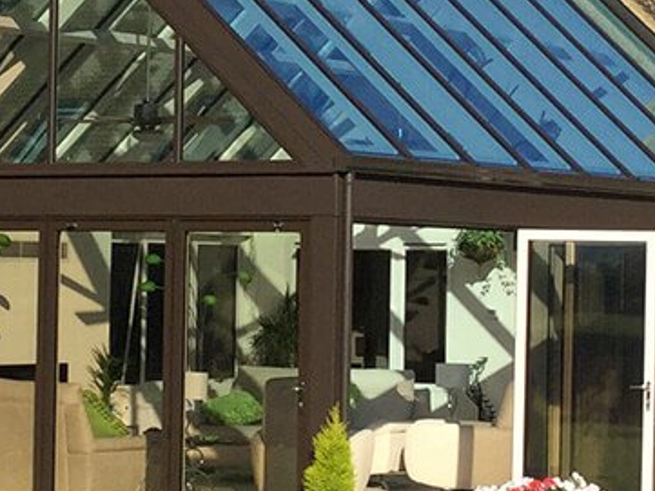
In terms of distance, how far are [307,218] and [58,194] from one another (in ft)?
6.04

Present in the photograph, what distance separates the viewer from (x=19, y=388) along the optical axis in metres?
14.9

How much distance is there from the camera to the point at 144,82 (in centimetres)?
1449

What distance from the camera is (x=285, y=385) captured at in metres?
14.1

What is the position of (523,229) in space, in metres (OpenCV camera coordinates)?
(1.32, -0.11, 15.54)

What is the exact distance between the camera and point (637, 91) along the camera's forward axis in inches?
727

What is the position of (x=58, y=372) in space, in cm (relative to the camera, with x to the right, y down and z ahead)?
(-173, 82, 1475)

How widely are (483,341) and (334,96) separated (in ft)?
22.0

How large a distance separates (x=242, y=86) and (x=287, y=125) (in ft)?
1.43

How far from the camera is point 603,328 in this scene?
15.9 meters

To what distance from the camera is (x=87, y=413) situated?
14.7 meters

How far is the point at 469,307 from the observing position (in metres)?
20.7

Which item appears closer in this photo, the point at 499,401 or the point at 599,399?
the point at 599,399

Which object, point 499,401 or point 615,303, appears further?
point 499,401

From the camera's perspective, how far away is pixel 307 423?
45.5 feet

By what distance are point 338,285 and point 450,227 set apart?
4.11 ft

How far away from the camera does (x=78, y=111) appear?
14.6 metres

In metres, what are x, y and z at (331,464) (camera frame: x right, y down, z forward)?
(0.02, 1.29, 13.50)

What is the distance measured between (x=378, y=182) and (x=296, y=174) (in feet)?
1.84

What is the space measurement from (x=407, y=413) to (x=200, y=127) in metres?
5.23

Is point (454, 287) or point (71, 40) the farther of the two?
point (454, 287)
